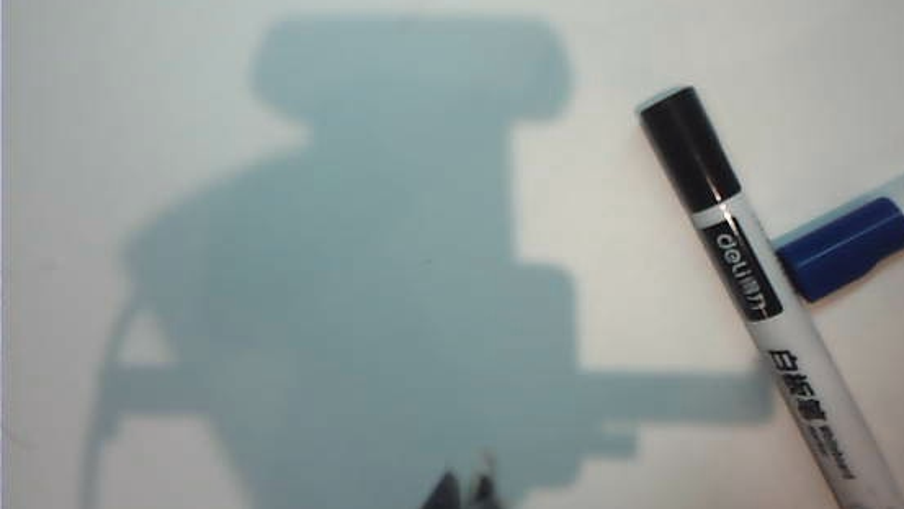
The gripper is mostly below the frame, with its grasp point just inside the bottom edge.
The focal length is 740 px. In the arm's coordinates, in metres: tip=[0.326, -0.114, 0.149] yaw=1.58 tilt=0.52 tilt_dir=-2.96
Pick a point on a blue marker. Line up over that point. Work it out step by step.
Blue marker: at (829, 252)
Where the gripper would land: (544, 344)
Offset right in the picture ~ 0.074 m
Offset up in the picture ~ 0.029 m
Picture right, in the arm's axes = (cos(yaw), sin(yaw)) = (cos(1.58), sin(1.58)) = (-0.009, 1.000)
Picture up, in the arm's axes = (-sin(yaw), cos(yaw)) = (-1.000, -0.009)
Move = offset right * picture right + offset up * picture up = 0.074 * (-0.009, 1.000) + 0.029 * (-1.000, -0.009) = (-0.030, 0.074) m
Goal = tip + move = (0.326, -0.114) + (-0.030, 0.074) = (0.296, -0.040) m
Length of the move = sqrt((-0.030)**2 + 0.074**2) = 0.080 m
Lined up already (within 0.02 m)? 0.080 >= 0.02, so no
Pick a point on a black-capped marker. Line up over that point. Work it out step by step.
Black-capped marker: at (811, 385)
Where the gripper would land: (544, 344)
Offset right in the picture ~ 0.070 m
Offset up in the picture ~ -0.006 m
Picture right, in the arm's axes = (cos(yaw), sin(yaw)) = (cos(1.58), sin(1.58)) = (-0.009, 1.000)
Picture up, in the arm's axes = (-sin(yaw), cos(yaw)) = (-1.000, -0.009)
Move = offset right * picture right + offset up * picture up = 0.070 * (-0.009, 1.000) + (-0.006) * (-1.000, -0.009) = (0.005, 0.070) m
Goal = tip + move = (0.326, -0.114) + (0.005, 0.070) = (0.331, -0.044) m
Length of the move = sqrt(0.005**2 + 0.070**2) = 0.070 m
Lined up already (within 0.02 m)? 0.070 >= 0.02, so no
